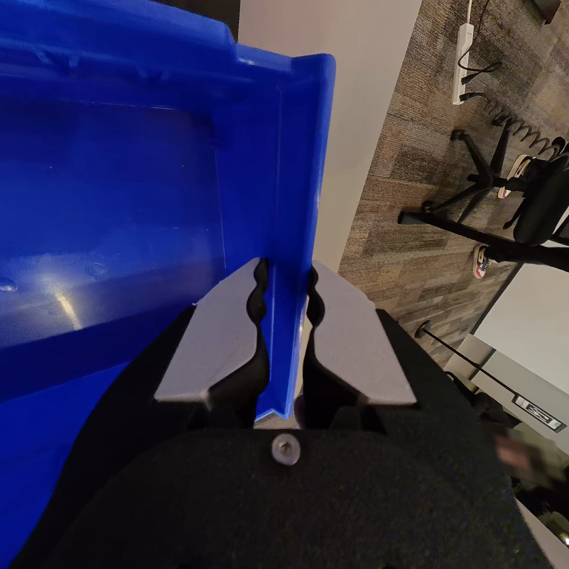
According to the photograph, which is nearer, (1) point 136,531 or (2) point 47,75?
(1) point 136,531

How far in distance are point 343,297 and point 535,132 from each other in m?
2.558

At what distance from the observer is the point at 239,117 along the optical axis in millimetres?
125

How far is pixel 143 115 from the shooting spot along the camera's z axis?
0.133m

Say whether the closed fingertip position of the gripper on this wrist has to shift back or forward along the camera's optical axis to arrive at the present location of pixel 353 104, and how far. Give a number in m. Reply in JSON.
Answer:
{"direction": "forward", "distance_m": 0.051}

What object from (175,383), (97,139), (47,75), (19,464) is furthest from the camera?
(19,464)

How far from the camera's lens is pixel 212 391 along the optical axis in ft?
0.208

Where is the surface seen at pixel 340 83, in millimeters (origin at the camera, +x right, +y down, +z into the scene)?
(42, -152, 180)

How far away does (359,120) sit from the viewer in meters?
0.203

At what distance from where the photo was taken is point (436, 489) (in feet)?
0.145

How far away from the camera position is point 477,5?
998 mm

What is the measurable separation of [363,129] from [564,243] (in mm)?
1859

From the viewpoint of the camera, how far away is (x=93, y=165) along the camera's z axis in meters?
0.133

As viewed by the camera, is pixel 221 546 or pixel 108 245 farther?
pixel 108 245

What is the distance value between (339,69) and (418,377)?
21.2cm

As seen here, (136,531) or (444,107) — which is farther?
(444,107)

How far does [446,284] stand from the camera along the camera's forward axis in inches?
93.63

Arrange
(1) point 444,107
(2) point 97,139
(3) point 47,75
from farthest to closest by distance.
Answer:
(1) point 444,107 > (2) point 97,139 > (3) point 47,75

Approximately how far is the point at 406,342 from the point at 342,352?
0.022m

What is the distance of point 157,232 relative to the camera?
0.544ft

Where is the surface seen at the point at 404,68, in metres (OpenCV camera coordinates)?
(0.495, -0.889, 0.983)

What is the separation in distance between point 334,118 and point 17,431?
32.0 centimetres

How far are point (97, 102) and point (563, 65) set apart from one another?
263.4 centimetres

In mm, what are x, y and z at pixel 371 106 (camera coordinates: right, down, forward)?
(73, -151, 202)

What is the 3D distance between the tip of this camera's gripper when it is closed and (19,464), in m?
0.208

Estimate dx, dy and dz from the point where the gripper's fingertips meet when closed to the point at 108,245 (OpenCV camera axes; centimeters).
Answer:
(-11.5, -1.5, 1.2)

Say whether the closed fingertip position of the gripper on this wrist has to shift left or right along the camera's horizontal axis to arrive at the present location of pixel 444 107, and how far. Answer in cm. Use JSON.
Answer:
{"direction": "right", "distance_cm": 79.7}
